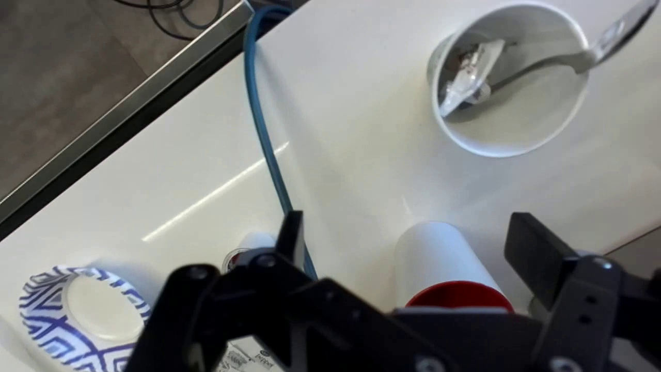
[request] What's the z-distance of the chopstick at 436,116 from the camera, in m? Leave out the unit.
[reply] Chopstick not found.
[request] Given 0.4 meters, is the metal utensil at 601,48 nearer the camera than that?
[reply] Yes.
